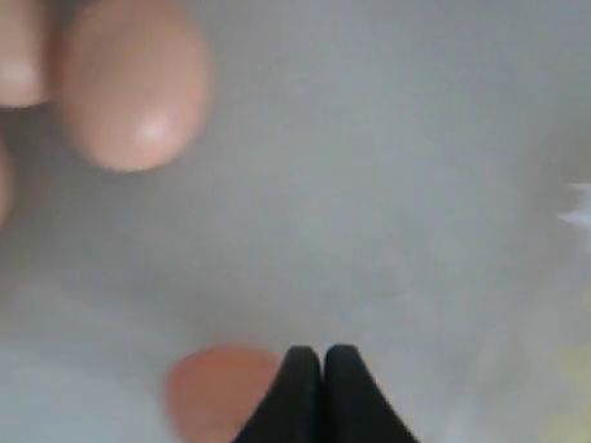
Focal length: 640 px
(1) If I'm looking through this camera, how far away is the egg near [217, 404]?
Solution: 220 millimeters.
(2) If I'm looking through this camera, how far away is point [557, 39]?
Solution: 241 millimeters.
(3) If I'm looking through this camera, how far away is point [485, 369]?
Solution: 242 millimeters.
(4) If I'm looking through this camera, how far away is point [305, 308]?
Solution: 237 millimeters.
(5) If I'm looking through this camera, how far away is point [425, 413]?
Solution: 241 millimeters.
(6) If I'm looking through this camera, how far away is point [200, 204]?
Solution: 232 millimeters.
